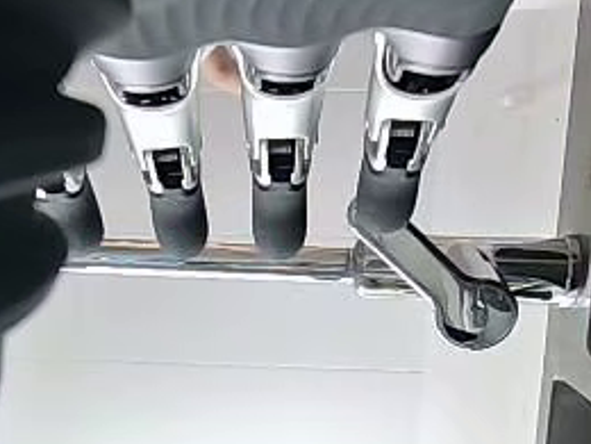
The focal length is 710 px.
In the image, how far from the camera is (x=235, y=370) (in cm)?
152.3

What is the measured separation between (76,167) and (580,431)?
1.524 feet

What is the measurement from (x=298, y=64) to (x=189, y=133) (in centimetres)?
5.1

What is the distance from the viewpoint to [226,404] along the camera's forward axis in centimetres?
152.8

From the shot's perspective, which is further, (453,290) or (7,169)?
(453,290)

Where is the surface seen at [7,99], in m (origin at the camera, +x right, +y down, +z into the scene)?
(-0.023, -0.010, 0.058)

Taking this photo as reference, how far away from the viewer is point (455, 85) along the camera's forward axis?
14.6 cm

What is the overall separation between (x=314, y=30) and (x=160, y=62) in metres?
0.042

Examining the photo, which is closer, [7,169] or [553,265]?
[7,169]

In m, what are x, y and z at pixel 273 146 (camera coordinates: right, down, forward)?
(-0.005, -0.017, 0.169)

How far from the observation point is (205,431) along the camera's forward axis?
153.6cm

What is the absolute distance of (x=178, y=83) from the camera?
0.488ft

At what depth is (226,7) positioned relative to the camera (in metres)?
0.089

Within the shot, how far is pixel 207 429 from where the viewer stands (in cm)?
153.5

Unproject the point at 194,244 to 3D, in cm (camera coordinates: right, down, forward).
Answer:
(-3.0, 0.7, 21.2)

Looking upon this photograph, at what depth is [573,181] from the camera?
0.446 m

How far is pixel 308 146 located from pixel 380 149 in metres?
0.017

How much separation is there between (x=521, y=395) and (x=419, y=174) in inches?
18.42

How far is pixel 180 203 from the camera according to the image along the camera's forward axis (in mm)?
196

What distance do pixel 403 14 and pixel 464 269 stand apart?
0.973 feet
